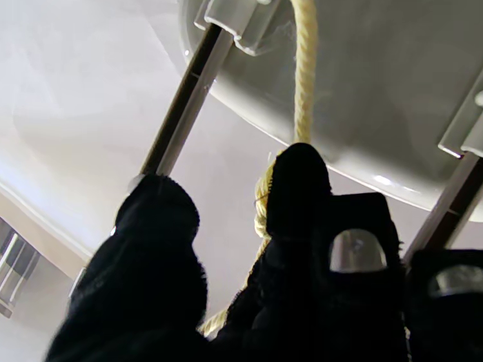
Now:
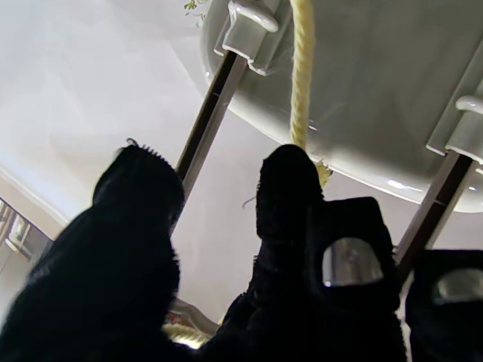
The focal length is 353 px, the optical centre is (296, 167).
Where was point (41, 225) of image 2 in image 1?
[3, 212]
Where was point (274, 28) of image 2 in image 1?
[266, 0]
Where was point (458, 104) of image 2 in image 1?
[479, 99]
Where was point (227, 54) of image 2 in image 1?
[210, 28]
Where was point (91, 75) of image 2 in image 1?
[60, 51]
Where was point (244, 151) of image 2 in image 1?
[226, 138]
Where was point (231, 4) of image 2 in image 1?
out of view
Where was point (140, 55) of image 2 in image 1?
[115, 31]
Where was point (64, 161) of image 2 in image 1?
[29, 145]
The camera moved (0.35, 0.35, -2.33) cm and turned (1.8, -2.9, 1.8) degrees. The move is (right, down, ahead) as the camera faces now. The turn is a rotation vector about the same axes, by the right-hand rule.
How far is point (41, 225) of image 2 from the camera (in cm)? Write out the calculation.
Same point in image 1: (3, 212)
Lens distortion: small
With the camera's turn undone = (3, 212) rotated by (-1.8, 2.9, -1.8) degrees = (32, 230)
Disparity in x = 32 - 41 = -9 px, too small to triangulate
Estimated depth: about 49.7 cm
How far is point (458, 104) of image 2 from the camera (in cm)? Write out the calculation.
Same point in image 1: (479, 99)
Lens distortion: small
With the camera's turn undone = (479, 99) rotated by (-1.8, 2.9, -1.8) degrees = (499, 103)
Disparity in x = 499 - 458 = 41 px
Pixels from centre = 499 - 296 = 203 px
Depth = (focal length * move right - pixels from centre * move ahead) / disparity = (353 * 0.35 - 203 * (-2.33)) / 41 = (123.55 - (-472.99)) / 41 = 596.54 / 41 = 14.5 cm
